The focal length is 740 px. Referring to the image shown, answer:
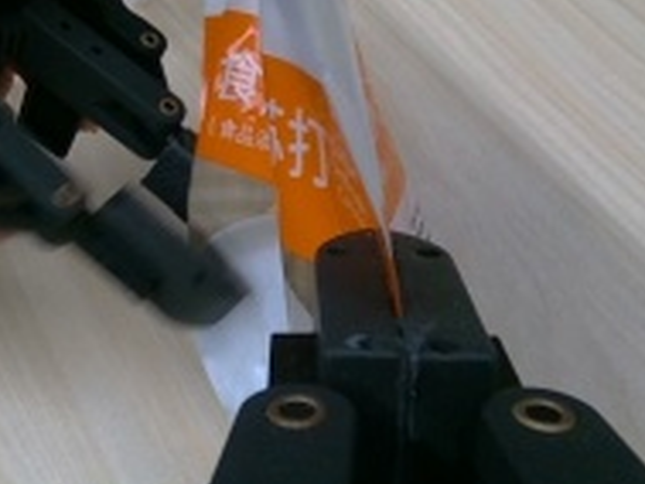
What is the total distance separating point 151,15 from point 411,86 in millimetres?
130

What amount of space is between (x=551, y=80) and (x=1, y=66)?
0.199 metres

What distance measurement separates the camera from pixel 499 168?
0.904 ft

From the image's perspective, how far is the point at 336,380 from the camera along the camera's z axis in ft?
0.255

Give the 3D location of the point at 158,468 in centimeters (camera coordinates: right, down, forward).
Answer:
(-5.4, 7.4, 24.2)

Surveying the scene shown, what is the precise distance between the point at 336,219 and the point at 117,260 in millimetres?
67

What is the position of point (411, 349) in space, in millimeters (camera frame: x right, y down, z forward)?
(9, 11, 78)

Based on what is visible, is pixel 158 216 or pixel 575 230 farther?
pixel 575 230

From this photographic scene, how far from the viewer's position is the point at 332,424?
69 mm

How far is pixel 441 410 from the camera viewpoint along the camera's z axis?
0.077 m

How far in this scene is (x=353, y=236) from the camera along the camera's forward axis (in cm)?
12.0

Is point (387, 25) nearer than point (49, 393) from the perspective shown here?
No

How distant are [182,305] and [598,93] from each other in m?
0.187

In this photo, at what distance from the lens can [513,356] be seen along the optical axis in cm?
24.2

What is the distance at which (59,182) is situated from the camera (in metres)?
0.167

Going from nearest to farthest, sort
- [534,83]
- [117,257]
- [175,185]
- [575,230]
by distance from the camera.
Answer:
[117,257]
[175,185]
[575,230]
[534,83]

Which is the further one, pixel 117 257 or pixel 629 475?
pixel 117 257

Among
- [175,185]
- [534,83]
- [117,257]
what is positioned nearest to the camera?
[117,257]

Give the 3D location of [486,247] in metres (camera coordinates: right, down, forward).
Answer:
(0.057, 0.002, 0.261)

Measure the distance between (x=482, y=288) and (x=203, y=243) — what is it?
112mm

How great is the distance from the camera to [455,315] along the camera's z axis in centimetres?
8.5

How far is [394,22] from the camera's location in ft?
1.044

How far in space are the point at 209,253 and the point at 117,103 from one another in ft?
0.182
